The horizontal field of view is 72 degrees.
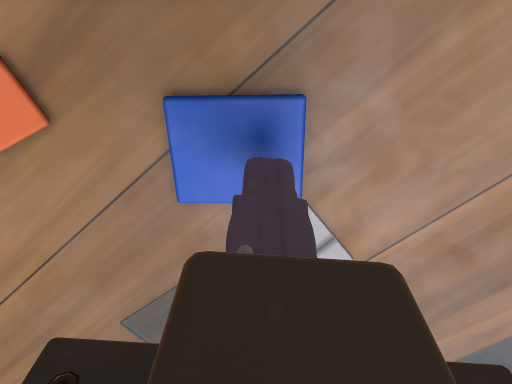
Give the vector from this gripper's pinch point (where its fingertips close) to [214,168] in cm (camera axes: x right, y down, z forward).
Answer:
(-2.8, -0.4, 1.9)

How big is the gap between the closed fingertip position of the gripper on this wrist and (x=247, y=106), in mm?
34

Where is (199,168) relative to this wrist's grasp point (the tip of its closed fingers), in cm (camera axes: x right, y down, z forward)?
(-3.6, -0.4, 1.9)

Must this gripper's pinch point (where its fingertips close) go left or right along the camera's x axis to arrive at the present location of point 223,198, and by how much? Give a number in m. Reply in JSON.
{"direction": "left", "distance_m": 0.024}

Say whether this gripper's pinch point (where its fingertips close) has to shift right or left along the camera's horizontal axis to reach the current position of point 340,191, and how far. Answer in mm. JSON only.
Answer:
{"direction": "right", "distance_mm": 41}

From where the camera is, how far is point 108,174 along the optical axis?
0.643 feet

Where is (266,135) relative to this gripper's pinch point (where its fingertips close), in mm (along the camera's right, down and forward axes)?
(0, -20, 9)

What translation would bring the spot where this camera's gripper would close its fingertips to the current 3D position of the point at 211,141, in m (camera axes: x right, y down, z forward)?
(-0.028, -0.017, 0.011)

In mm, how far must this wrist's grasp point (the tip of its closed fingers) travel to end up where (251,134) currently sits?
24

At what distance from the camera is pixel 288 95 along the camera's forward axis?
16.9 centimetres

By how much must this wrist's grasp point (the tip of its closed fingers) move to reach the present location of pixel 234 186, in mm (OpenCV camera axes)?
(-17, 6, 23)

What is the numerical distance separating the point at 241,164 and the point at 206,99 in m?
0.037

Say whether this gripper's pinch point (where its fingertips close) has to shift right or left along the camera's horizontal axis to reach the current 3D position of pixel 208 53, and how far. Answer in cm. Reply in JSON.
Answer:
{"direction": "left", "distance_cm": 2.8}

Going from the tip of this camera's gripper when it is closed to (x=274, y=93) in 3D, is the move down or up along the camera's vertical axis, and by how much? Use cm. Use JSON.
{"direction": "up", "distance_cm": 3.9}

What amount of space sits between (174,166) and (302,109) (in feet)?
0.238

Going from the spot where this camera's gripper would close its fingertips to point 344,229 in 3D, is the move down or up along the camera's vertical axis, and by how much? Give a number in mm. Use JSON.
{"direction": "down", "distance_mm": 31}

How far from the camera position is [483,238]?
20.9cm

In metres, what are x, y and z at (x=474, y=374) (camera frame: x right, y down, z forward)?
(0.037, 0.031, 0.060)

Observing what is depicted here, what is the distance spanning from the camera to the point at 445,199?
198mm

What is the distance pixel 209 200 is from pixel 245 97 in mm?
60
